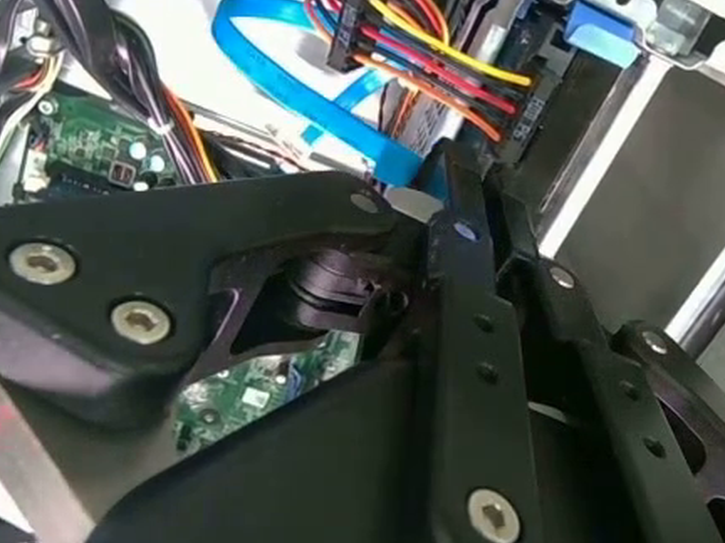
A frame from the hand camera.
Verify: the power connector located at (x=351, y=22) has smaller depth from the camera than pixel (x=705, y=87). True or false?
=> true
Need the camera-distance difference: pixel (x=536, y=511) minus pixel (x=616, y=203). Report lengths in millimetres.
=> -205 mm
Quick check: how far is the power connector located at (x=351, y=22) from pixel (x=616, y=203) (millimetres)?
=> 159 mm
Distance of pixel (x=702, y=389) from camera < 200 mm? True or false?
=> true
